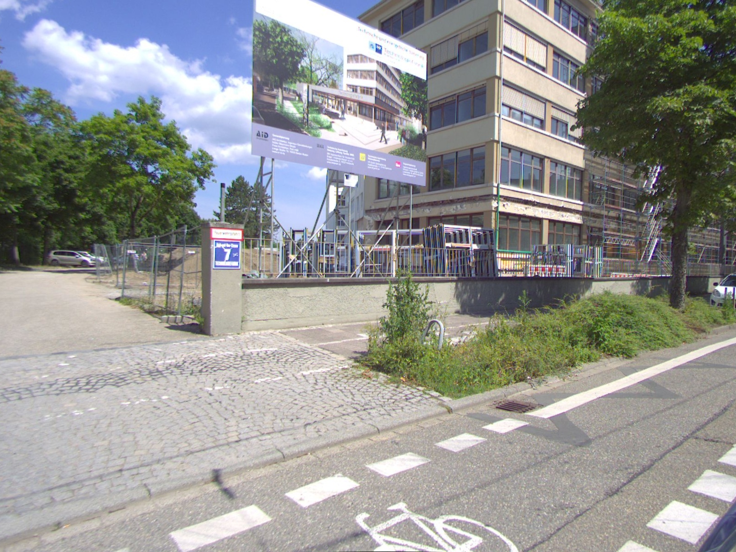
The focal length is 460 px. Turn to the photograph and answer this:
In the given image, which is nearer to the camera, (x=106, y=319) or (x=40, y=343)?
(x=40, y=343)

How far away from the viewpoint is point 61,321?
32.3 ft

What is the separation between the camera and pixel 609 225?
124 feet

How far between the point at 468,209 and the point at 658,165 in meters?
17.4

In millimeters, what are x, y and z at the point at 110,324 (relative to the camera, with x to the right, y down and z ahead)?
(-5279, 945, 9644)

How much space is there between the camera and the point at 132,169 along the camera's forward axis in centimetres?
3016

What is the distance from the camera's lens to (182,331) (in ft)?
28.0

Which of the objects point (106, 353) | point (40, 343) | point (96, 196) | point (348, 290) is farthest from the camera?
point (96, 196)

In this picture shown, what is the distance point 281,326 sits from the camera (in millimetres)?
9225

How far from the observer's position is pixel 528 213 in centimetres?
3010

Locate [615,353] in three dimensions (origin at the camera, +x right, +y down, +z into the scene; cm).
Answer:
(437, 132, 788)

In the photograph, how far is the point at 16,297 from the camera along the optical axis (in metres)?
15.7

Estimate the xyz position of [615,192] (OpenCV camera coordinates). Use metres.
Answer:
(21.49, -6.96, 38.69)

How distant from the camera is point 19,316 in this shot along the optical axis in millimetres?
10674

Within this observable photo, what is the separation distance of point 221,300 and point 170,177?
2508 centimetres

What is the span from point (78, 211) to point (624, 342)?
1792 inches

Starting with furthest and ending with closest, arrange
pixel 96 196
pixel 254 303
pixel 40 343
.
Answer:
pixel 96 196
pixel 254 303
pixel 40 343

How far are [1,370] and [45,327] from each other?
3.63 m

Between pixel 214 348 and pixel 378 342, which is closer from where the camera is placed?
pixel 214 348

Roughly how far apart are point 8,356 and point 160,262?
5978 mm

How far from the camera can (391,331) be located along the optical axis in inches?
267

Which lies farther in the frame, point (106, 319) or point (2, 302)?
point (2, 302)

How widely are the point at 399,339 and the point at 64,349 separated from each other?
197 inches
